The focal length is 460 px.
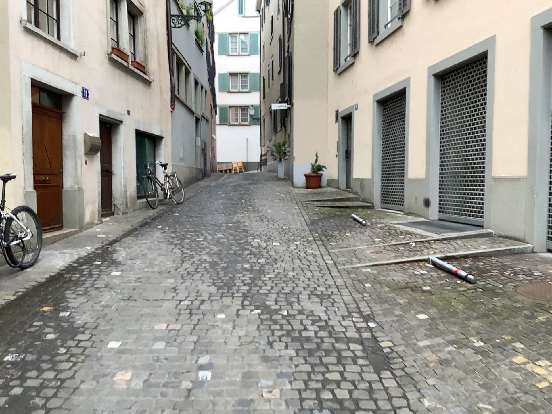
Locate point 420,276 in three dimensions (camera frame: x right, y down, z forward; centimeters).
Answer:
(151, 70, 467)

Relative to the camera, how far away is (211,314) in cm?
373

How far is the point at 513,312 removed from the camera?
139 inches

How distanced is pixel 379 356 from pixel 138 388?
153 centimetres

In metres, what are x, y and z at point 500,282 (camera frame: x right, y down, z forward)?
(2.10, 0.69, 4.23)

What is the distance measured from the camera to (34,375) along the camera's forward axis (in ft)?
8.96

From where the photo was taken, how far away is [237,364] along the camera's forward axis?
9.57 ft

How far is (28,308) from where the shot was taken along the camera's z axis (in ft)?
12.4

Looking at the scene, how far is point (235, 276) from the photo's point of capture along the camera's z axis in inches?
190

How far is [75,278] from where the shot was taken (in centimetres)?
470

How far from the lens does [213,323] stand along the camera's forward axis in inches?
140

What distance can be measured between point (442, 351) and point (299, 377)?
3.24 ft

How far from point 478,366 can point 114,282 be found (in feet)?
10.9

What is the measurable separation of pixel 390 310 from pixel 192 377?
1811mm

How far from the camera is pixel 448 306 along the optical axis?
12.4 ft

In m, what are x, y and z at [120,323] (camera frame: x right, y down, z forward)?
(-1.15, 0.88, 3.51)
